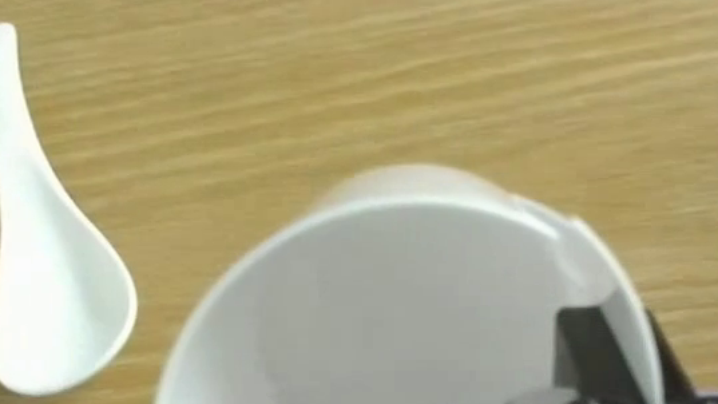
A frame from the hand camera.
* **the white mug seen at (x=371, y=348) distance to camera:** 19.1 cm
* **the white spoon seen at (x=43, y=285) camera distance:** 28.5 cm
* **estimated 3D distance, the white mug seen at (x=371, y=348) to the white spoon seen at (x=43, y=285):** 13.1 cm
